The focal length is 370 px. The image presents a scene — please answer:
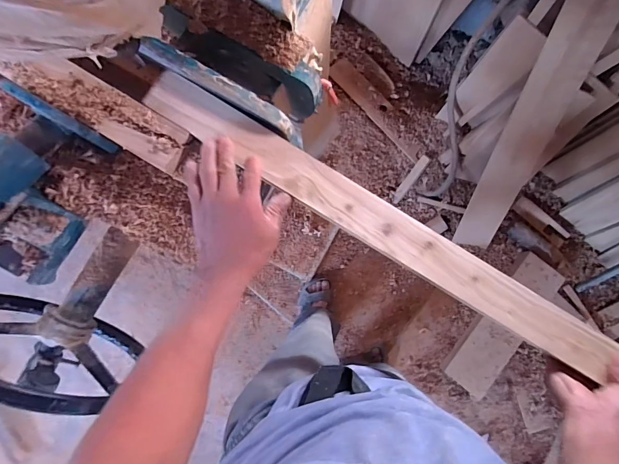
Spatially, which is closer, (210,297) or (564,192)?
(210,297)

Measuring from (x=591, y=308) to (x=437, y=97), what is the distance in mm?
933

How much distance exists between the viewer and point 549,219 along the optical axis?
1205 millimetres

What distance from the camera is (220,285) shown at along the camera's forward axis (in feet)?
1.334

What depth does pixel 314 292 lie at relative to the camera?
1338mm

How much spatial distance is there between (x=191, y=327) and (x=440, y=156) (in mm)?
1097

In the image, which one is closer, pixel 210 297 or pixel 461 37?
pixel 210 297

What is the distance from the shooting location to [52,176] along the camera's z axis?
0.535 metres

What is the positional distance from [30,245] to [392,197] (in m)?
1.038

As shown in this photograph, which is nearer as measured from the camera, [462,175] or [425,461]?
[425,461]

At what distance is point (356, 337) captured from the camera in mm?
1318

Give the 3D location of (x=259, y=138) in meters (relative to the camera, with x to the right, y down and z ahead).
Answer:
(-0.062, -0.124, 0.497)

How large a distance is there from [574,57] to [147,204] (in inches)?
36.90

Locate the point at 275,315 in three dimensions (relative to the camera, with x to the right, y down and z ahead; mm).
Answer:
(-111, 293, 1354)

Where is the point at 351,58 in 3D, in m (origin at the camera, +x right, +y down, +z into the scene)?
(0.159, -0.642, 1.335)

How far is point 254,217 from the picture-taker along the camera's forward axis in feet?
1.448

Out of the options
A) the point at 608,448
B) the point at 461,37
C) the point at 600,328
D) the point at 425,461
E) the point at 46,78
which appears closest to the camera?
the point at 425,461

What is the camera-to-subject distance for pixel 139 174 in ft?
1.808

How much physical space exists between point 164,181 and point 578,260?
1.327m

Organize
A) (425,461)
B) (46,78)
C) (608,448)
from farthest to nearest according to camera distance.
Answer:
(46,78) > (608,448) > (425,461)

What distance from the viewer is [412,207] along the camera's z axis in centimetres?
132.6

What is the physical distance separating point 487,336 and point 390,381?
0.914m

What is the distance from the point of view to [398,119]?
1.293 metres
